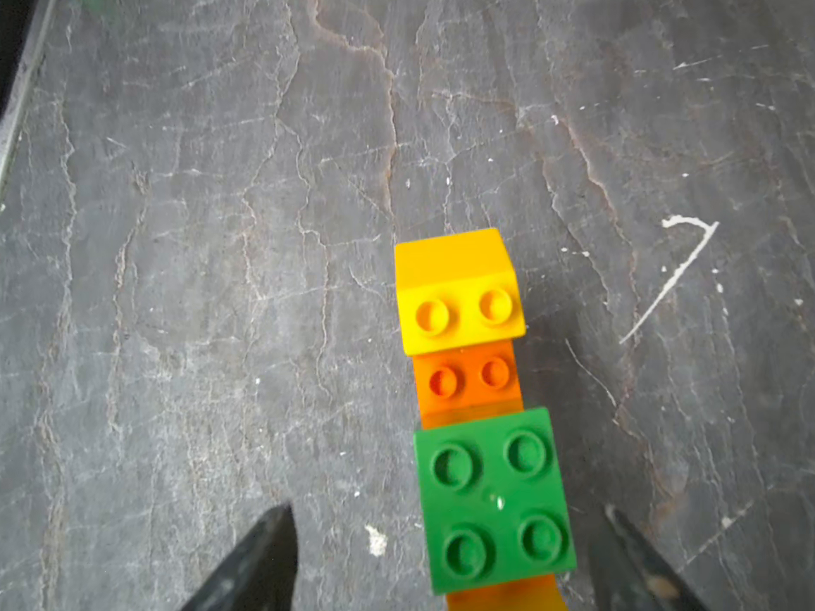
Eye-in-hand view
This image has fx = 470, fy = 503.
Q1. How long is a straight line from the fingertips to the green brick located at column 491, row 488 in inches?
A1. 0.5

